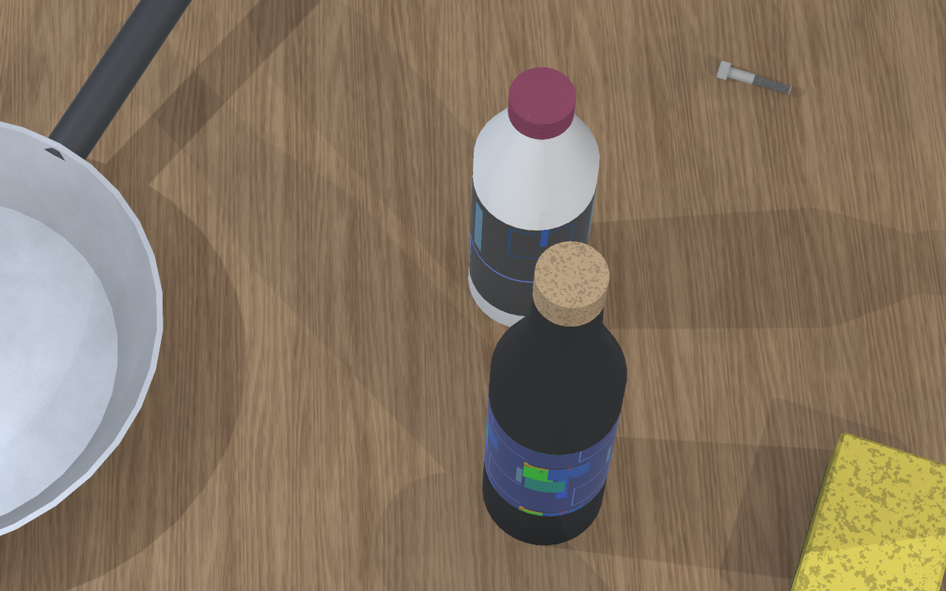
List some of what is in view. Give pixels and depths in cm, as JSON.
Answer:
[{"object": "bolt", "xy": [749, 77], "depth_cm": 118.9}]

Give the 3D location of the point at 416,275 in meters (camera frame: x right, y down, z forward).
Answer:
(-0.029, -0.010, 1.139)

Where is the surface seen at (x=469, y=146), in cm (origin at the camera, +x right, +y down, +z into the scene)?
(-0.2, -7.9, 117.4)

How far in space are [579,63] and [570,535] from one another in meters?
0.28

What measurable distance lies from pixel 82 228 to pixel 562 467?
30.1 centimetres

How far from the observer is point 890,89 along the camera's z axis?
1.20 meters

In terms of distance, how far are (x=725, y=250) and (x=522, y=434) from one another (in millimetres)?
233

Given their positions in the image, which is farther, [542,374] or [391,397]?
[391,397]

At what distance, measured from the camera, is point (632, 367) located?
111.8 cm

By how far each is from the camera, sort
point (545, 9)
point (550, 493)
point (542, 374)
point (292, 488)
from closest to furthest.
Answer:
point (542, 374), point (550, 493), point (292, 488), point (545, 9)

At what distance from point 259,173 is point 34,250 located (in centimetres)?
12.4

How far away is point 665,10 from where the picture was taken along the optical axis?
1216 millimetres

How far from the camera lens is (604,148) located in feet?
3.86

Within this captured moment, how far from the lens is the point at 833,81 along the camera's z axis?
47.14 inches

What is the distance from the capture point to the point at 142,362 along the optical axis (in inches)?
42.34

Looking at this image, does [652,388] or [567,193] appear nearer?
[567,193]

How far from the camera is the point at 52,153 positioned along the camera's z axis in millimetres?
1117

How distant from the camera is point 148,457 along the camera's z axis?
3.577 ft
